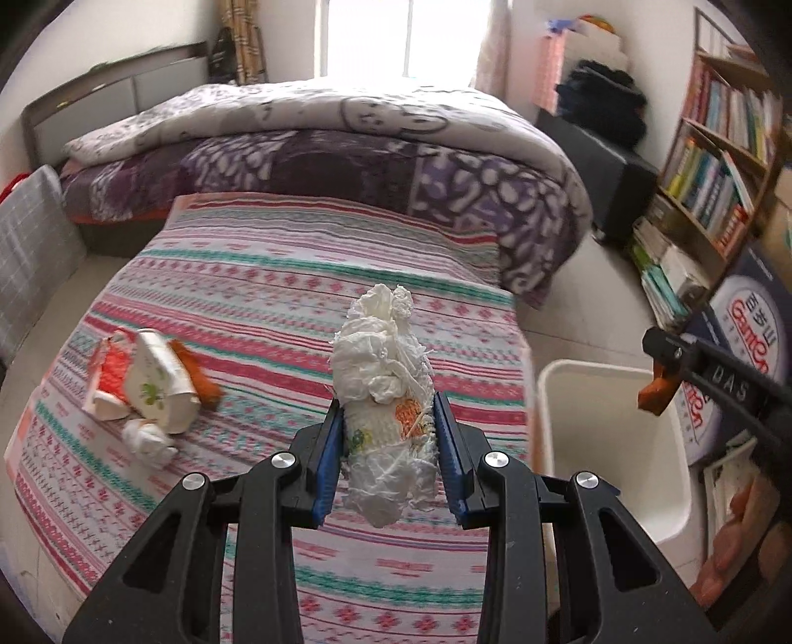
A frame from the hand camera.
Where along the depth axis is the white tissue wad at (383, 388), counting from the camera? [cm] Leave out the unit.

10.3

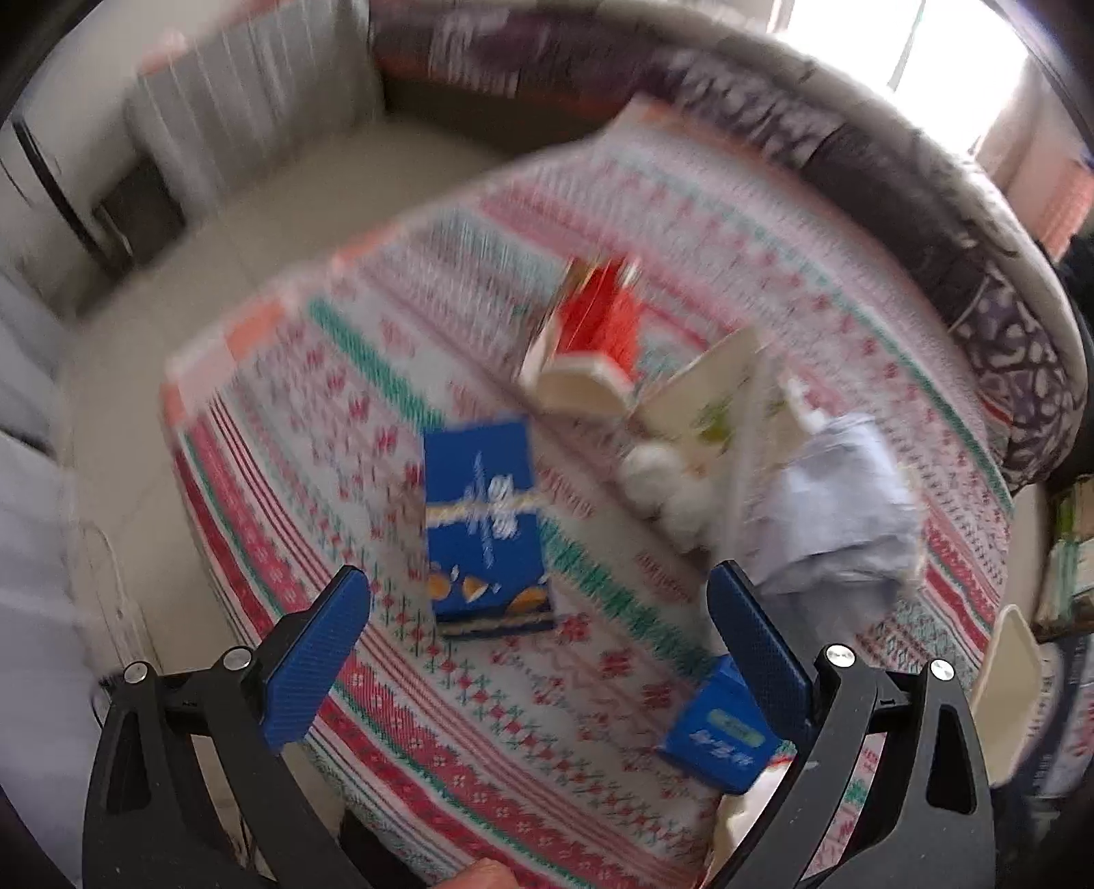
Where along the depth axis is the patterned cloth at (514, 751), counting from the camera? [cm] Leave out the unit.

16.7

